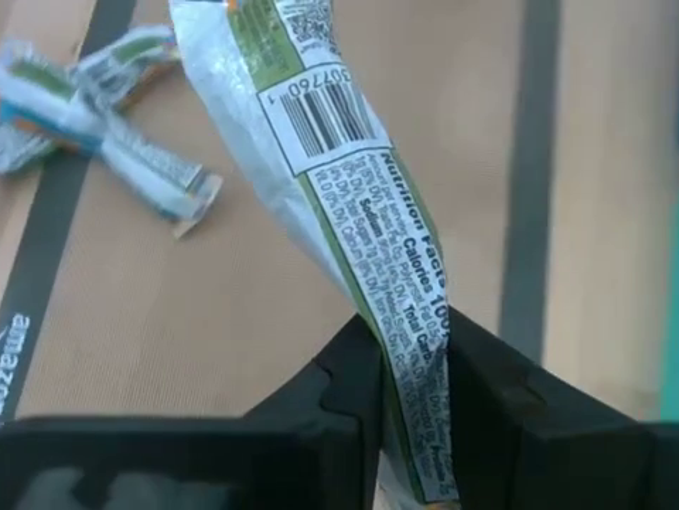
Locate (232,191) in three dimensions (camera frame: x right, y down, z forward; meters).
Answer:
(-0.061, -0.036, 0.266)

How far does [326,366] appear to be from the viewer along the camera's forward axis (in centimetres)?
7.3

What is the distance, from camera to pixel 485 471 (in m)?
0.073

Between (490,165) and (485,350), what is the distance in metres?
0.213

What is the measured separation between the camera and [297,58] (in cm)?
9.5

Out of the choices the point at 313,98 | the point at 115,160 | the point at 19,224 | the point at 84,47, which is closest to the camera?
the point at 313,98

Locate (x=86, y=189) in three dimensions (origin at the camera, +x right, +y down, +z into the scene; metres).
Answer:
(-0.144, -0.038, 0.268)

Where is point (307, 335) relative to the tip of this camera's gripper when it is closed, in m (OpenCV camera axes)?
(-0.034, 0.026, 0.141)

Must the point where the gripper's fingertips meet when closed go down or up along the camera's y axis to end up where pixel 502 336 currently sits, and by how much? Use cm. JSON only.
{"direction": "down", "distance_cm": 2.8}

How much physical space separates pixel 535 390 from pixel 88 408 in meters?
0.248

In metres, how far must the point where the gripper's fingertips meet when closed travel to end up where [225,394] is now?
0.165

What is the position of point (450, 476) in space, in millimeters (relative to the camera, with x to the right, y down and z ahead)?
(22, 44, 90)

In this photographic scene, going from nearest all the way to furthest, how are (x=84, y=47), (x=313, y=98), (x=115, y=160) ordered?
1. (x=313, y=98)
2. (x=115, y=160)
3. (x=84, y=47)

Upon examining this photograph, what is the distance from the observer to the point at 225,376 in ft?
0.806

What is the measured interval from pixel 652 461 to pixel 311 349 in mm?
219

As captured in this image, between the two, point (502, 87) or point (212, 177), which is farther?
point (502, 87)

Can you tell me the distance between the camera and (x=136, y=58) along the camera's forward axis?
0.259 m

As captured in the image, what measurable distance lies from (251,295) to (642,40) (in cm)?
29.6

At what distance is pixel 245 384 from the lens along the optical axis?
0.803 feet

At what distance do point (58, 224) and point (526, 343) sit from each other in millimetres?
270

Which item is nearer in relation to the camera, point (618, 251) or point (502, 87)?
point (618, 251)

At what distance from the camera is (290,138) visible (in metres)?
0.093

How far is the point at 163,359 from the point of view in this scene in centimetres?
24.8

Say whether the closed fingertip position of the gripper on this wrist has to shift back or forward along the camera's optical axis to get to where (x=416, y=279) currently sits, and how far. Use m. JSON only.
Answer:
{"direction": "back", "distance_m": 0.019}

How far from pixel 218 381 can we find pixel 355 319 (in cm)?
17.5

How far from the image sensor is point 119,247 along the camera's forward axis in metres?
0.261

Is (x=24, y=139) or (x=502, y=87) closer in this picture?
(x=24, y=139)
